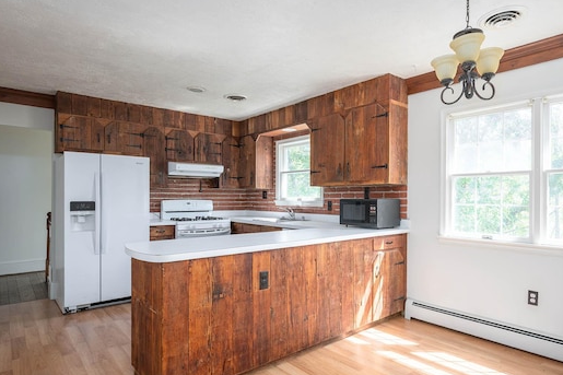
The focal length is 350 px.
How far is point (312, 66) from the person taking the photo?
10.6 ft

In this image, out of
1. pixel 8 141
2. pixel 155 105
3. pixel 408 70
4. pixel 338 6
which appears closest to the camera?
pixel 338 6

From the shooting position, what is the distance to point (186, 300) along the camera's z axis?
83.3 inches

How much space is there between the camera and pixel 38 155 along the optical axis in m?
6.01

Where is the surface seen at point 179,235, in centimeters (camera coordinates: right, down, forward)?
(-130, 63, 466)

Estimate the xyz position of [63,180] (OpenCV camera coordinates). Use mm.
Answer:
(-2296, -63, 3934)

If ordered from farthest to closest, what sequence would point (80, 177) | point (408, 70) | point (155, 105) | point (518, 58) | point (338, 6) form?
point (155, 105)
point (80, 177)
point (408, 70)
point (518, 58)
point (338, 6)

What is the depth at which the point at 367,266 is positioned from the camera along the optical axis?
3.24 metres

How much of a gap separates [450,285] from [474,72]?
2.16 meters

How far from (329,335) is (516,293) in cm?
158

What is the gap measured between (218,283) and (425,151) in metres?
2.41

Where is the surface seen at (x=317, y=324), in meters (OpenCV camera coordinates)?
(0.29, 1.11, 2.81)

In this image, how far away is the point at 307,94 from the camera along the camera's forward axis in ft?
13.5

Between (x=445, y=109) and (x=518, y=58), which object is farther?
(x=445, y=109)

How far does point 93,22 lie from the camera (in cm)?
253

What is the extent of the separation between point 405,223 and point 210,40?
251 centimetres

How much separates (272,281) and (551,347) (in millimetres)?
2177

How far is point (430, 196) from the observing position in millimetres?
3417

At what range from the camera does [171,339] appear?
6.75 feet

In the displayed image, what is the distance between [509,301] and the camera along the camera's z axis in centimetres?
281

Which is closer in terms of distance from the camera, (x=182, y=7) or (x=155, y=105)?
(x=182, y=7)

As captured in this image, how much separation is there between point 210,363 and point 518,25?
120 inches

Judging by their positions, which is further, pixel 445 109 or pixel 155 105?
pixel 155 105
